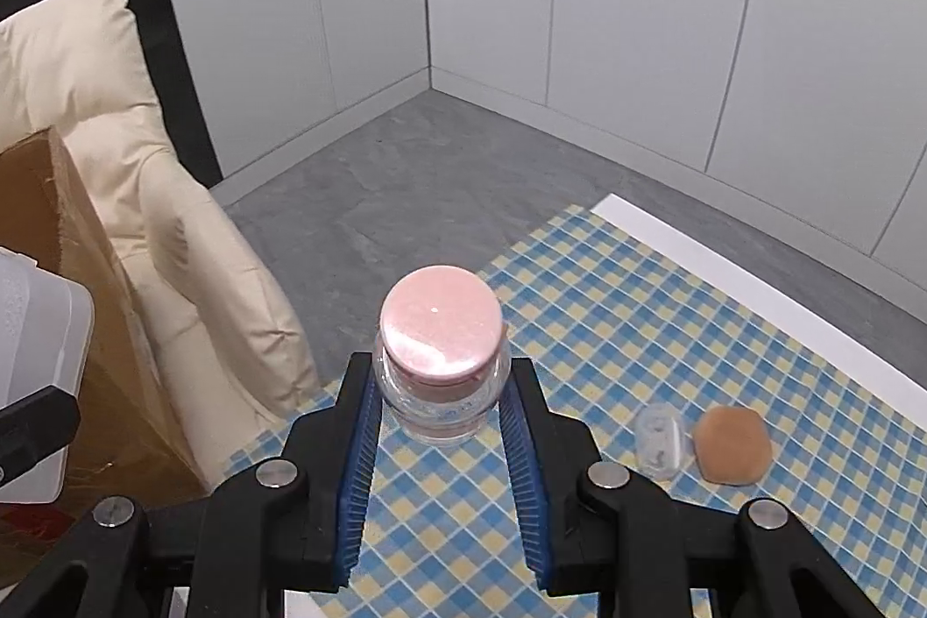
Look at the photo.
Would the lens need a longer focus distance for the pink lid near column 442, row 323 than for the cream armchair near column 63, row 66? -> no
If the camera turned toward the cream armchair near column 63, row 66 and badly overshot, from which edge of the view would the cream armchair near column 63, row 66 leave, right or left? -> right
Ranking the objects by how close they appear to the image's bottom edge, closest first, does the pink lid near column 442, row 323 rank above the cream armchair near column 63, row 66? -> yes
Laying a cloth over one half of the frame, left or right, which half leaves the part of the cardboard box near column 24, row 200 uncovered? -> right
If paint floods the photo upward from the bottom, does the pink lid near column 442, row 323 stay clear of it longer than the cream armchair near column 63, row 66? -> no
